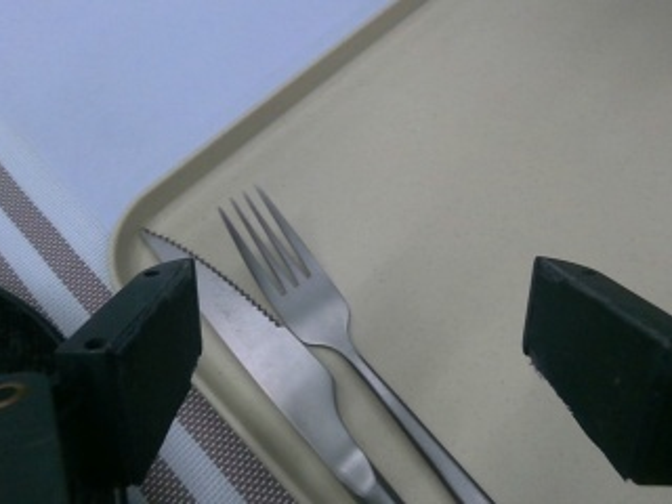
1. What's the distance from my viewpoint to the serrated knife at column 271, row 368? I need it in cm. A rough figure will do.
about 17 cm
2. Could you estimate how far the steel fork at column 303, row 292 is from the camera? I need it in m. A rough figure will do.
about 0.18 m
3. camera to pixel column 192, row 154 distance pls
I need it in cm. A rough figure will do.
about 19 cm
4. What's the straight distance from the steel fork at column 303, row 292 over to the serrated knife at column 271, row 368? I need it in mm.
about 31 mm
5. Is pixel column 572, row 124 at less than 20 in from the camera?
yep
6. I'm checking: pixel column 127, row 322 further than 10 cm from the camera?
nope
